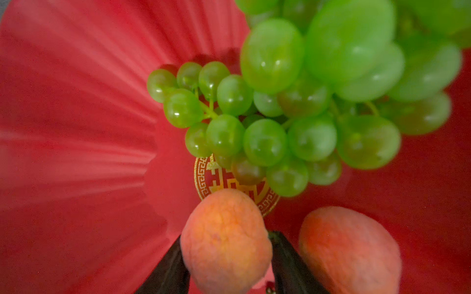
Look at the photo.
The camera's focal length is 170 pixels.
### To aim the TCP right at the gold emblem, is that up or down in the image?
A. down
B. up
B

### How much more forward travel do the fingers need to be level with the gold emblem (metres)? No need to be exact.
0.03 meters

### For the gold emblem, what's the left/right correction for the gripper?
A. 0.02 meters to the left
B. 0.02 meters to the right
A

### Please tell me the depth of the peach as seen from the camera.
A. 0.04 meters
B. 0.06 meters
B

